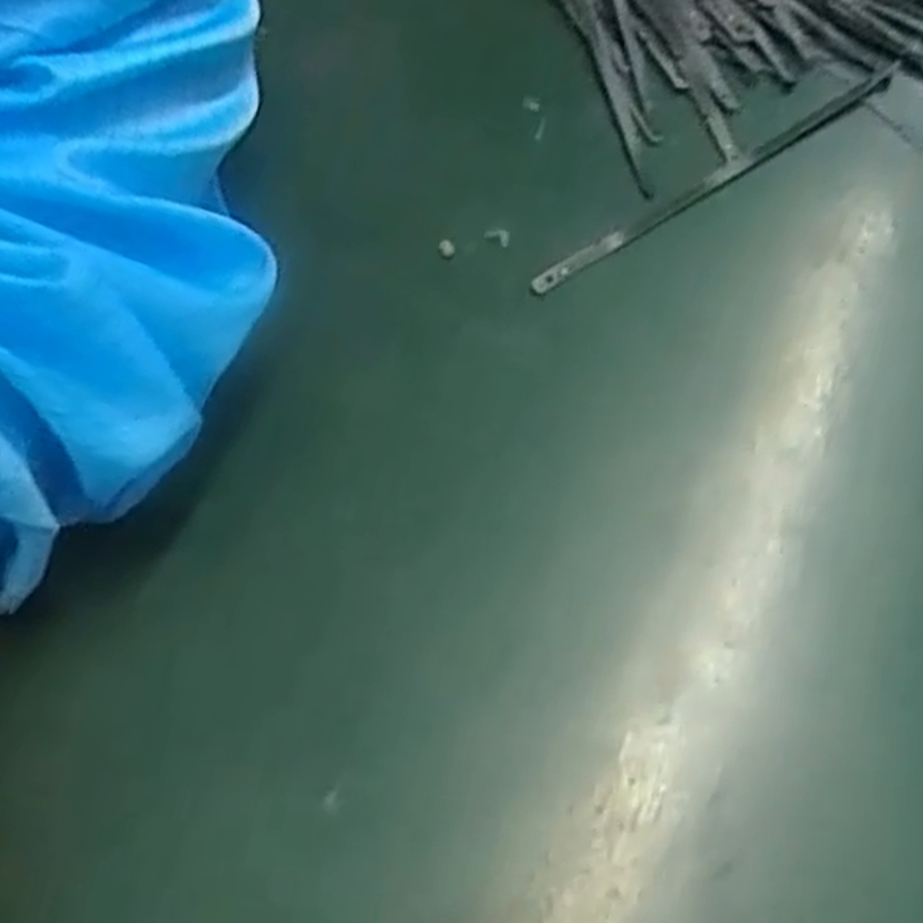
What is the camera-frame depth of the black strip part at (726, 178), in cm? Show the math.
Opposite edges: (530, 291), (893, 73)
Real size across the line of sight ≈ 11.4 cm
Apparent size = √((893 − 530)² + (291 − 73)²) = 423 px
Focal length ≈ 1130 px
Depth = focal length × real size / apparent size = 1130 × 11.4 / 423 = 30.5 cm
